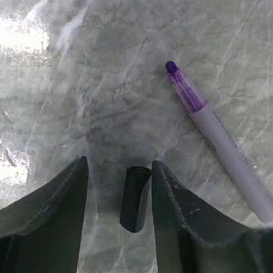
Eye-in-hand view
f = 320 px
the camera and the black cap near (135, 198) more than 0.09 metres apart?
Yes.

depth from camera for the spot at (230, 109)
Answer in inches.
It's about 6.2 inches away.

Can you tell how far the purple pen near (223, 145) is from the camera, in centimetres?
15.2 centimetres.

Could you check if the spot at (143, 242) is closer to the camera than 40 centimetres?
Yes.

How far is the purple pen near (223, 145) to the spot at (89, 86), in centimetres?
About 6.9 centimetres apart.

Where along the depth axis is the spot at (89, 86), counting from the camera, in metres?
0.142 metres, roughly.

